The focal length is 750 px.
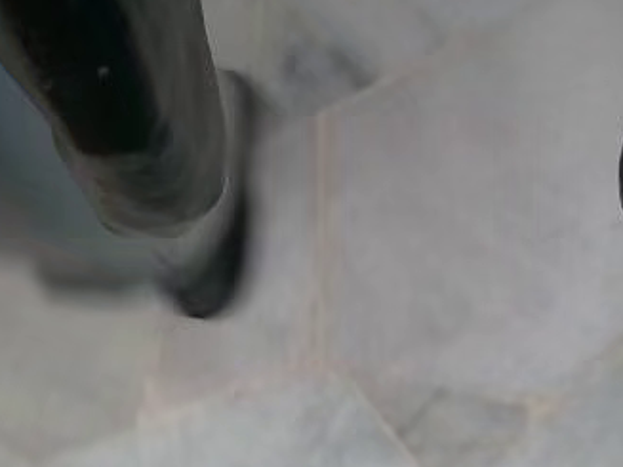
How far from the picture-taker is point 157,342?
60.1cm

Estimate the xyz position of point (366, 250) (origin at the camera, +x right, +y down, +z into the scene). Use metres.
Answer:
(0.045, 0.014, 0.603)

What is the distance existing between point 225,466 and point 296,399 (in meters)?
0.074

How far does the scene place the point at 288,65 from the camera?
0.612 metres

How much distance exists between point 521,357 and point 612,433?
95mm

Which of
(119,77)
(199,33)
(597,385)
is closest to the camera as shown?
(119,77)

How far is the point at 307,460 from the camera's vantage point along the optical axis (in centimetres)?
59.2

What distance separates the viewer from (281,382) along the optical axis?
59.7 centimetres

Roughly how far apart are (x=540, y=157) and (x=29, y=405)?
1.479 feet

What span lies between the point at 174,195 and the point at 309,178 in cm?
52.3

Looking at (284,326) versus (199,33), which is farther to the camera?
(284,326)

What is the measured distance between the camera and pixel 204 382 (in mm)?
598

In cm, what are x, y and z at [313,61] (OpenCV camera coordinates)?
(0.2, -14.0, 61.2)

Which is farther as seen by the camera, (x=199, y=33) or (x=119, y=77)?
(x=199, y=33)

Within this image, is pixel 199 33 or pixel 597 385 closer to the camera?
pixel 199 33

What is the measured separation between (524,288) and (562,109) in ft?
0.499

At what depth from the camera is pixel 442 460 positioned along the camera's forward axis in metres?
0.590

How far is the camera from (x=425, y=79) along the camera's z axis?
611mm

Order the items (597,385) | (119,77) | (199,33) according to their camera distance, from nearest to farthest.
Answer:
1. (119,77)
2. (199,33)
3. (597,385)

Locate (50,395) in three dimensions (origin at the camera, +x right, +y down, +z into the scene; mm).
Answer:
(-202, 126, 600)

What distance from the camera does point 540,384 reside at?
23.37 inches

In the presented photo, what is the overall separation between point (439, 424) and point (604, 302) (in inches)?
6.57

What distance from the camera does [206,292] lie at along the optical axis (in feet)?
1.938
